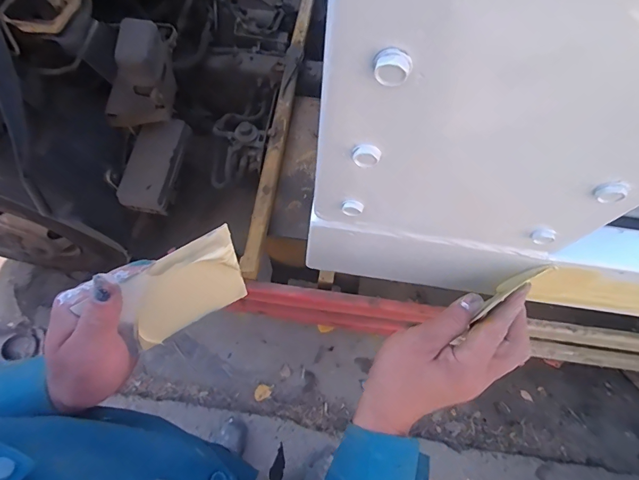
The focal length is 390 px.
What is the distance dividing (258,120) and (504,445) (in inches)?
54.77

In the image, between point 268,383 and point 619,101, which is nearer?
point 619,101

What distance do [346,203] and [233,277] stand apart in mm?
125

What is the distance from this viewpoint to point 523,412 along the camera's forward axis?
4.813ft

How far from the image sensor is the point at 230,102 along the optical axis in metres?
1.291

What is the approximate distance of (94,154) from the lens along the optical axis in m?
1.075

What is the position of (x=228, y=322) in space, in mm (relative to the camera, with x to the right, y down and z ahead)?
(-356, 323, 1538)

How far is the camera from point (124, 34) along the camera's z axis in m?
0.852

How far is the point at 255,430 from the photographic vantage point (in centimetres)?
137.7

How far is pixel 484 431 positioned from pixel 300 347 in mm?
738

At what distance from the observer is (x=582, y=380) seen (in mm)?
1474

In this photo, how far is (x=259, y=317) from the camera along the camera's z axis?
152.9 cm

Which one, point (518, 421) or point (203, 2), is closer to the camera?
point (203, 2)

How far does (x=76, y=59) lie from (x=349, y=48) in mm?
1024

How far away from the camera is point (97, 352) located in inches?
11.53

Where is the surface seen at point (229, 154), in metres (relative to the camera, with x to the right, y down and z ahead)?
(-0.270, -0.256, 1.172)

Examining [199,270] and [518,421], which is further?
[518,421]

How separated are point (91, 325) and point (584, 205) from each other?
0.342m

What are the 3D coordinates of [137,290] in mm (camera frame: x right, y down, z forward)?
(-145, 40, 312)

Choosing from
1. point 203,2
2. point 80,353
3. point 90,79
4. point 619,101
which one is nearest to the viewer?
point 619,101

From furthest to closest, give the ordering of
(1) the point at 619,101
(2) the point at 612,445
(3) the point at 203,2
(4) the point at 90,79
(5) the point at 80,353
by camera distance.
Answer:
(2) the point at 612,445, (3) the point at 203,2, (4) the point at 90,79, (5) the point at 80,353, (1) the point at 619,101

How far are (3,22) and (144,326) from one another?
31.24 inches

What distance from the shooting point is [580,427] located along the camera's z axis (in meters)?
1.422
